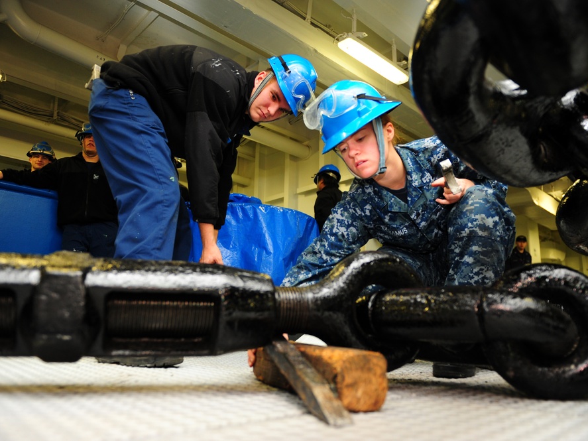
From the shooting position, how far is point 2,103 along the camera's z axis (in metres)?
7.33

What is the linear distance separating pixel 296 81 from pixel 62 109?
24.7 feet

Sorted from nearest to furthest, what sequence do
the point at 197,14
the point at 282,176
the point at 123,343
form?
1. the point at 123,343
2. the point at 197,14
3. the point at 282,176

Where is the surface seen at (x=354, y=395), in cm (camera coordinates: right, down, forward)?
(9, 25, 63)

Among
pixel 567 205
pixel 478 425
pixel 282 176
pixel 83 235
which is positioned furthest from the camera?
pixel 282 176

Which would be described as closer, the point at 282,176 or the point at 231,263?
the point at 231,263

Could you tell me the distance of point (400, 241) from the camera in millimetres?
2010

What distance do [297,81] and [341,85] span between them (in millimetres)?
290

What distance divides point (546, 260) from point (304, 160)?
10234 millimetres

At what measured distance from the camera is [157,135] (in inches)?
71.0

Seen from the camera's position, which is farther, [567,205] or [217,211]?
[217,211]

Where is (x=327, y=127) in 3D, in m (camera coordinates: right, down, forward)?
(0.15, -0.41, 1.91)

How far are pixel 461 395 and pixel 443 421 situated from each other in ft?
0.82

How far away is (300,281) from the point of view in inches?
67.8

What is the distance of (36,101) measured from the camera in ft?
26.2

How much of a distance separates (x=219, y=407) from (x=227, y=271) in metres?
0.21

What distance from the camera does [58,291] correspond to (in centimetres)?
62

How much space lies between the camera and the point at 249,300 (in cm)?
73

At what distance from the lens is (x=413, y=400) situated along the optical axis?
2.47 feet

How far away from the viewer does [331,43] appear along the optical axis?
17.2ft

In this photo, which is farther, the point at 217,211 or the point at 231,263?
the point at 231,263

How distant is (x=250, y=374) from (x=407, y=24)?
14.8ft

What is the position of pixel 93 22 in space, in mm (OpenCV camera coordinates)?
(-2640, -2607, 5719)
